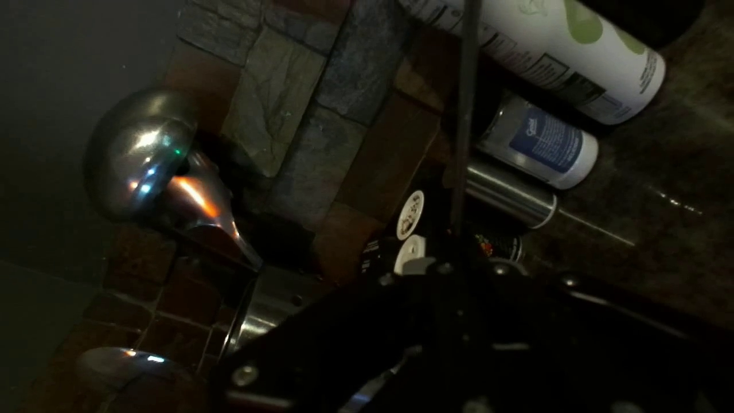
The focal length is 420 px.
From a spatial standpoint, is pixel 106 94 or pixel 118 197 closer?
pixel 118 197

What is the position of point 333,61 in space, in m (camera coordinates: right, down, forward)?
(-0.026, -0.102, 0.292)

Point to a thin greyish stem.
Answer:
(464, 126)

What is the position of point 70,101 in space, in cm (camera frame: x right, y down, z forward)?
(-21.5, -7.6, 30.2)

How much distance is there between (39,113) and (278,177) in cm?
17.5

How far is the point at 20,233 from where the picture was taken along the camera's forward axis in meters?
0.343

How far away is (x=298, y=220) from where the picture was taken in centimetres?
34.4

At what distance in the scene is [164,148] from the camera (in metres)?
0.243

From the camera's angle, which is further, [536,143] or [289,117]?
[289,117]

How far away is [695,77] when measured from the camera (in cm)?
24.5

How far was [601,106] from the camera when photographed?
27.2cm

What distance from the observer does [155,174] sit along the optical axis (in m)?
0.239

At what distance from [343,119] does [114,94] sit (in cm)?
16.3

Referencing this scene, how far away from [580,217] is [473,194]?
0.072m

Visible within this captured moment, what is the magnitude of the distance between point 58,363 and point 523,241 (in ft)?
1.158

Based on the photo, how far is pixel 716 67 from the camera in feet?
0.770

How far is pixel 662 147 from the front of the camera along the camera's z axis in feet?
0.814

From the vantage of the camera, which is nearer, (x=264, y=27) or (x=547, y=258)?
(x=264, y=27)
